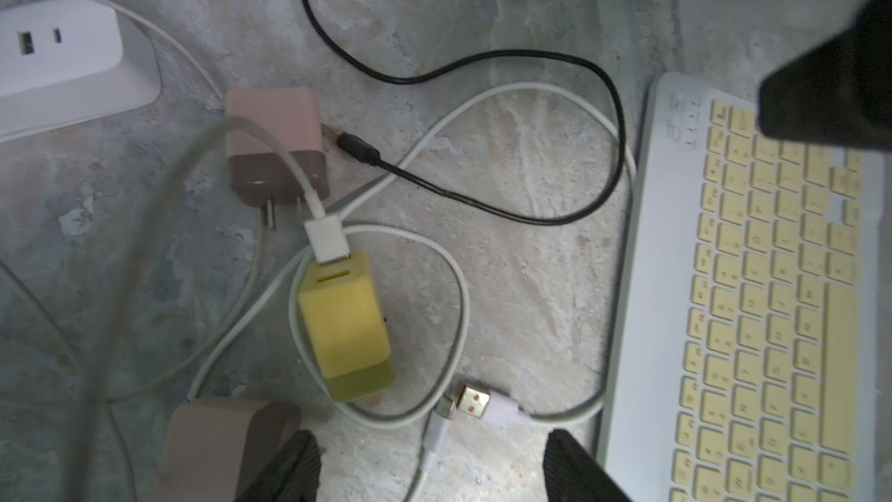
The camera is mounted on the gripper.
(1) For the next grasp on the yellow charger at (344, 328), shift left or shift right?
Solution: From what I can see, left.
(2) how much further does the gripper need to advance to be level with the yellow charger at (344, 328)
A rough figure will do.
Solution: Approximately 4 centimetres.
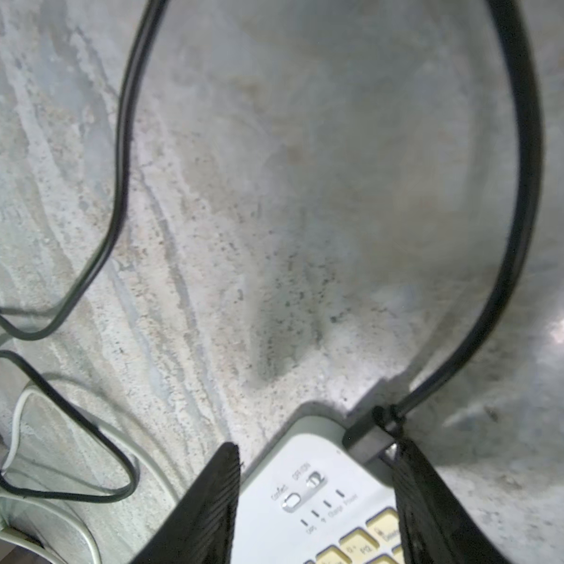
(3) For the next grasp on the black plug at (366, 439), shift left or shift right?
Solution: From what I can see, right.
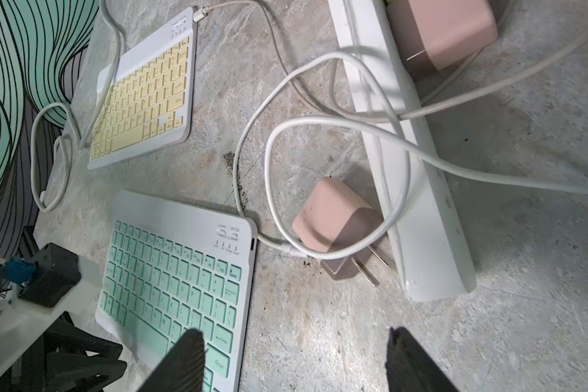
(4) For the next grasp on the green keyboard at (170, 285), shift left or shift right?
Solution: From what I can see, left.
